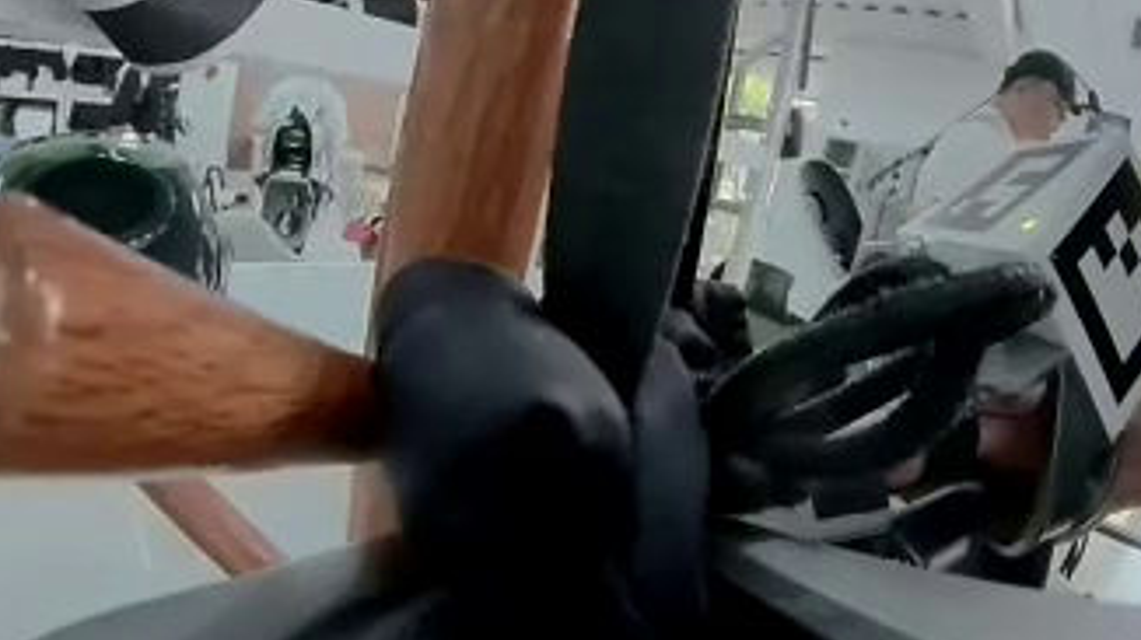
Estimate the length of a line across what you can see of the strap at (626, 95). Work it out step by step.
Physical span ≈ 2.6 cm
Endpoints: (563, 85), (715, 110)
Apparent span = √((715 − 563)² + (110 − 85)²) = 154 px
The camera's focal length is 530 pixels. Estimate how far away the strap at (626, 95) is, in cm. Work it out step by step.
Distance = focal length × physical span / apparent span = 530 × 2.6 / 154 = 8.9 cm
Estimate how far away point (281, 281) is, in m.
0.94
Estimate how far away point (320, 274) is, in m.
1.02
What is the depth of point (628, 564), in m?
0.08
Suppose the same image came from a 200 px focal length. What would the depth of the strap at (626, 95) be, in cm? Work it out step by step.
Distance = focal length × physical span / apparent span = 200 × 2.6 / 154 = 3.4 cm
